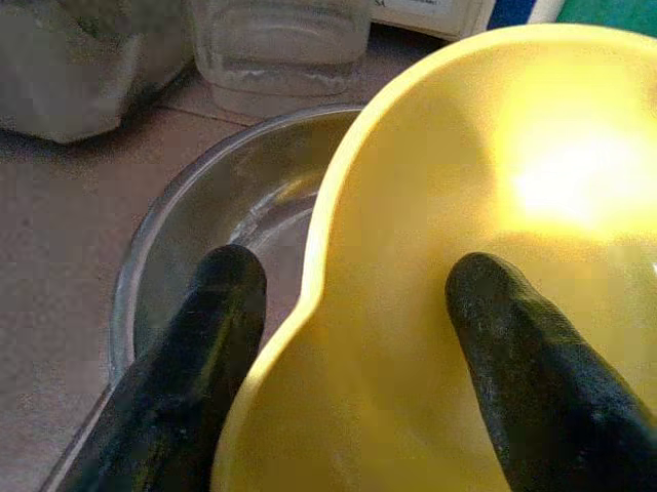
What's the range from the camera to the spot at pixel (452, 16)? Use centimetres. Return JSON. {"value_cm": 21}
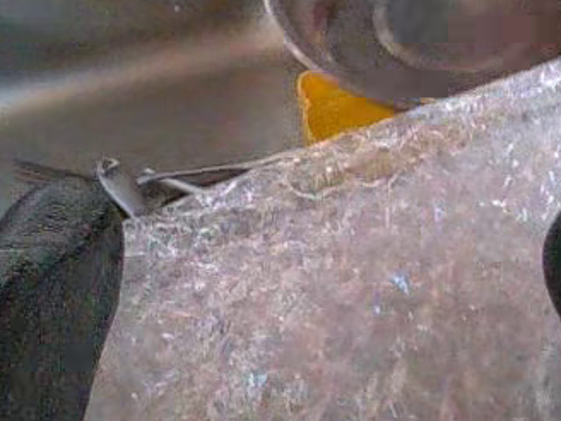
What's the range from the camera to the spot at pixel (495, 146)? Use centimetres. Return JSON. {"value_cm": 14}
